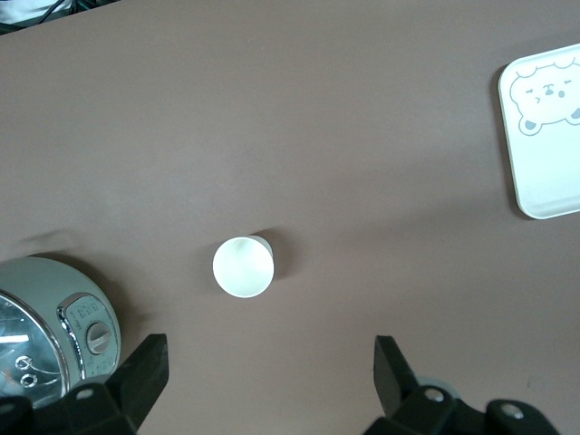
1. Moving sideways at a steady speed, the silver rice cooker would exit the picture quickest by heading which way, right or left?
Left
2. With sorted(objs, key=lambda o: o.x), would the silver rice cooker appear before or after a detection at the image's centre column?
Before
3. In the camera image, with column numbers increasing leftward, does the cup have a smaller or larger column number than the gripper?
Larger
